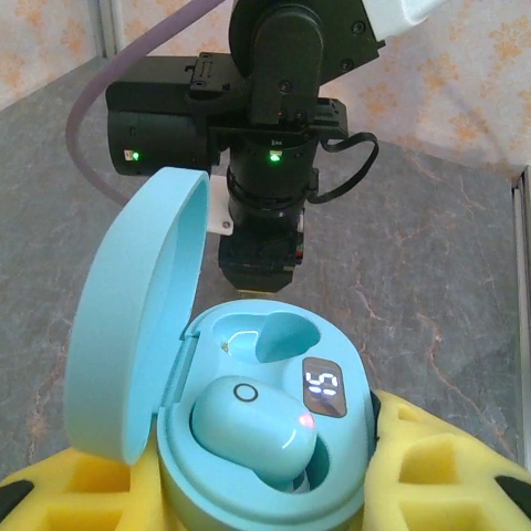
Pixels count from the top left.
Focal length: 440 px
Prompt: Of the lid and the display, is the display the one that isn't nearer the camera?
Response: yes

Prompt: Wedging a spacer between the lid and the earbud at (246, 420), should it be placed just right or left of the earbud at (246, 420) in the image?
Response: left

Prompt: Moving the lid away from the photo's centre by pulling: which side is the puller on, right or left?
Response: left

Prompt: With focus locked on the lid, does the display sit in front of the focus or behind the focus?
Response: behind the focus

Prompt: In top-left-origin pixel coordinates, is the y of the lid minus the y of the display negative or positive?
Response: negative

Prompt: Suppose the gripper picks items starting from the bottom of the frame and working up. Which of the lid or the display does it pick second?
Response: the lid

